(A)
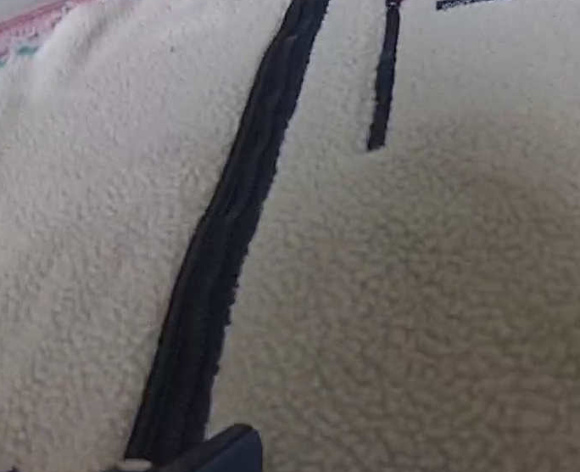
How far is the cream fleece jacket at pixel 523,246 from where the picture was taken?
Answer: 18.8 cm
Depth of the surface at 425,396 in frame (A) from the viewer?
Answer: 16.4 cm
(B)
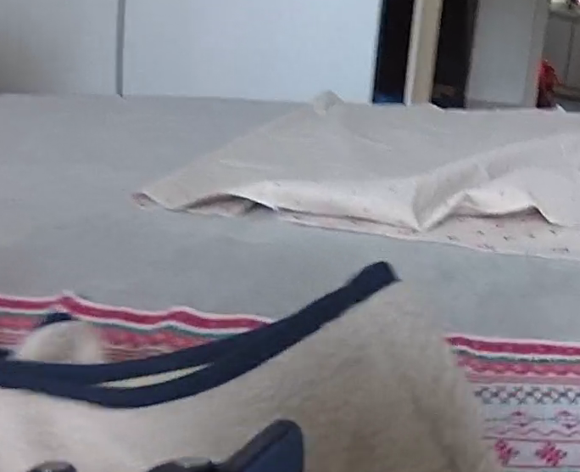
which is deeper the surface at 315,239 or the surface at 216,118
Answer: the surface at 216,118
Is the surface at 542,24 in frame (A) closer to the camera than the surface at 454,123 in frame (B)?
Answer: yes
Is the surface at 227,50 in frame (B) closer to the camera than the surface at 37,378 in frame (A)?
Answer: no
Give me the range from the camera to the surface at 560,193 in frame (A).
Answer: 19.9 cm
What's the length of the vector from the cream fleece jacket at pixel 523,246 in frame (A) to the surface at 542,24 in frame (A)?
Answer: 15.5 cm
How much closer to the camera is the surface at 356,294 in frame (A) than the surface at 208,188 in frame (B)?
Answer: 47.9 cm
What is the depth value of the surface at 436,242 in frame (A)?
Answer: 20.2 cm
